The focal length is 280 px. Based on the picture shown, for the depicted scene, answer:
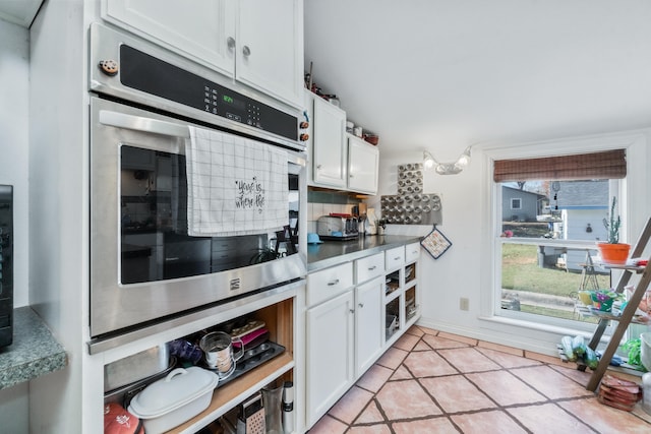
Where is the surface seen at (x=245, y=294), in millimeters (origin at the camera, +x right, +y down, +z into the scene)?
(-283, 274, 1002)

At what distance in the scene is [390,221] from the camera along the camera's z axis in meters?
3.04

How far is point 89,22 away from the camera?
0.64 metres

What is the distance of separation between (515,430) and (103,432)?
6.19ft

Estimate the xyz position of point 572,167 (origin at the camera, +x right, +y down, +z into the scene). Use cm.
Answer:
(203, -41, 232)

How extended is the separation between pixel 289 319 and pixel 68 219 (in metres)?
0.87

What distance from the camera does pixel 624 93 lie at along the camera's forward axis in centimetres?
173

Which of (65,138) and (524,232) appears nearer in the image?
(65,138)

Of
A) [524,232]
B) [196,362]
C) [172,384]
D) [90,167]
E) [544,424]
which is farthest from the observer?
[524,232]

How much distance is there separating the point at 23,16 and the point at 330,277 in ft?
5.02

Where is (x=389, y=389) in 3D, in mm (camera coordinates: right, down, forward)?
(422, 1148, 1879)

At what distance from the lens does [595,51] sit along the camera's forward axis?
57.2 inches

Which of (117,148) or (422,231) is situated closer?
(117,148)

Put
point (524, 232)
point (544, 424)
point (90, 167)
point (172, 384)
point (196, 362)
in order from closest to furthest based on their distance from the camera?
1. point (90, 167)
2. point (172, 384)
3. point (196, 362)
4. point (544, 424)
5. point (524, 232)

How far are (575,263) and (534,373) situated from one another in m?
1.01

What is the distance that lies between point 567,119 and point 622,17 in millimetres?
941

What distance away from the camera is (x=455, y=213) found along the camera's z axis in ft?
9.00

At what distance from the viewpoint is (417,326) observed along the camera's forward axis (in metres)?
2.92

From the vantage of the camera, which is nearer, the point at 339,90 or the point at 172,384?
the point at 172,384

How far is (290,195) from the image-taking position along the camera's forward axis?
3.89 ft

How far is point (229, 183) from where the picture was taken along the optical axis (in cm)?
86

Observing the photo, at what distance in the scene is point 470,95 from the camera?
6.34ft

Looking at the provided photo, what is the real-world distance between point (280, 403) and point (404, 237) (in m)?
1.95
